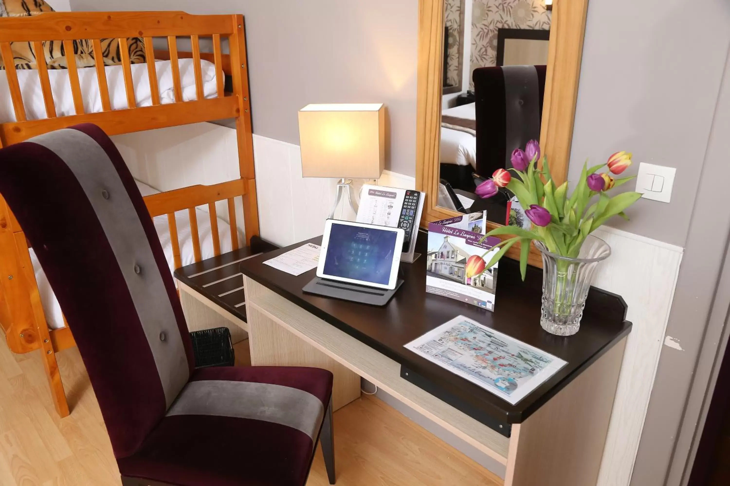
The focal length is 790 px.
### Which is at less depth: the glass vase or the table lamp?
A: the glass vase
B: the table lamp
A

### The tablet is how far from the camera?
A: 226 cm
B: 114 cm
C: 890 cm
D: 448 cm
A

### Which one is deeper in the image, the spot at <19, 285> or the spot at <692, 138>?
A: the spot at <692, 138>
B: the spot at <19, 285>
B

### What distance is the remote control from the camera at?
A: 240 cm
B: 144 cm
A

